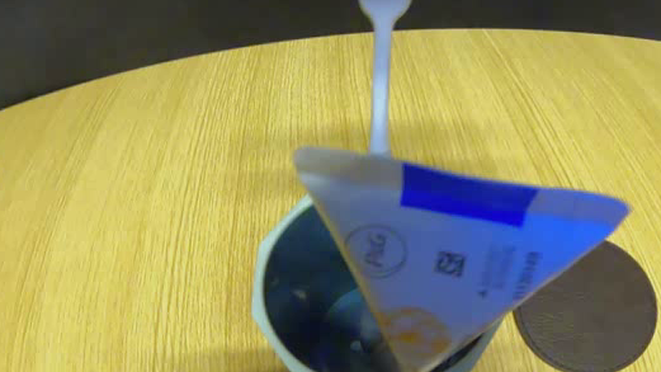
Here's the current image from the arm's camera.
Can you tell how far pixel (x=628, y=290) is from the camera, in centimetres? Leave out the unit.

20.0

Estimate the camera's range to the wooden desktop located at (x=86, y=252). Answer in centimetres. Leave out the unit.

28.0

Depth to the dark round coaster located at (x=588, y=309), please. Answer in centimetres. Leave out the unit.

19.9

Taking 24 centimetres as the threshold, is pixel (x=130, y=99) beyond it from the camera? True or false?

true

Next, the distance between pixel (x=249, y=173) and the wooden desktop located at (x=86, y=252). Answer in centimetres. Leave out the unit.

15.5

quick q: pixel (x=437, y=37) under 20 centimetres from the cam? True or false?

false

